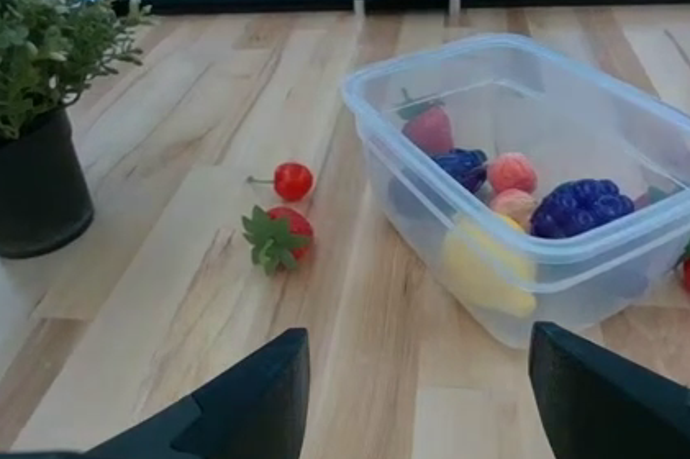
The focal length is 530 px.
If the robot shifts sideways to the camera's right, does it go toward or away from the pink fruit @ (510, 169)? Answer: Toward.
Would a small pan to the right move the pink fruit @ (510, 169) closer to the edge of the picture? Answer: No.
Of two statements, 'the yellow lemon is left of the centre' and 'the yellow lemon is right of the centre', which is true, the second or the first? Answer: The second.
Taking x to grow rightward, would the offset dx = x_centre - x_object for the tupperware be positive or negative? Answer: Negative.
